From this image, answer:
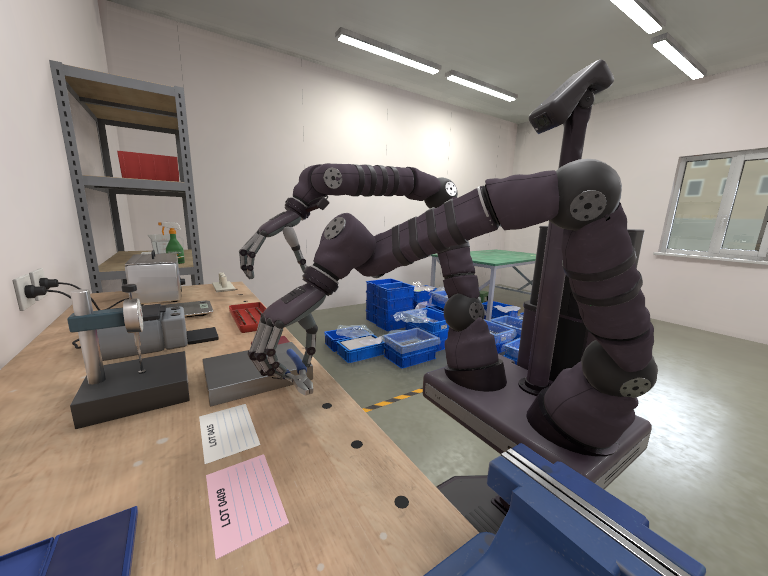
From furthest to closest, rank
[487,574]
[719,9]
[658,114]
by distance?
1. [658,114]
2. [719,9]
3. [487,574]

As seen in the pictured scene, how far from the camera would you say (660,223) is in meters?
4.037

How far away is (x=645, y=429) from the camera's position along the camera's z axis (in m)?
0.692

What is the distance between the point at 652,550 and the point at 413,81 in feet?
15.226

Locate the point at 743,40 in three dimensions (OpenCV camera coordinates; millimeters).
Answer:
(3296, -2269, 2867)

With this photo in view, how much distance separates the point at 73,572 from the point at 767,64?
5.734 m

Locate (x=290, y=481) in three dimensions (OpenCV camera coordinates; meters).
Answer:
(-0.126, 0.262, 0.423)

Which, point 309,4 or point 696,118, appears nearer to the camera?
point 309,4

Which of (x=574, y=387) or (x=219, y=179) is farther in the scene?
(x=219, y=179)

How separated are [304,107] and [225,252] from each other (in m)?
1.867

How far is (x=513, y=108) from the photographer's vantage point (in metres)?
4.779

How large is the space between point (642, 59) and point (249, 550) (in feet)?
15.919

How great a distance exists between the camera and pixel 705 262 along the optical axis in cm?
372.5

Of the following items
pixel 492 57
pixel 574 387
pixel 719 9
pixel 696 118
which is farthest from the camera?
pixel 696 118

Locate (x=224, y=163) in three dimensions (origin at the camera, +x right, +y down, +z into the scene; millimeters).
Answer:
(-1656, -1293, 3247)

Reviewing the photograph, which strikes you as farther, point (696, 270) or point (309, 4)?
point (696, 270)

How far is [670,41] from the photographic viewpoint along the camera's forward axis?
2838 millimetres

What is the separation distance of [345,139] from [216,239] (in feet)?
6.393

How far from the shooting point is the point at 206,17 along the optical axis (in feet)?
9.044

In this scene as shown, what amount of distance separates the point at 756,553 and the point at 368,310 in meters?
3.108

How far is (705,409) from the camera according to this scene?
215.5 centimetres

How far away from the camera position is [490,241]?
5774 millimetres

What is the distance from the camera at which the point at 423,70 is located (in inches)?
137.11
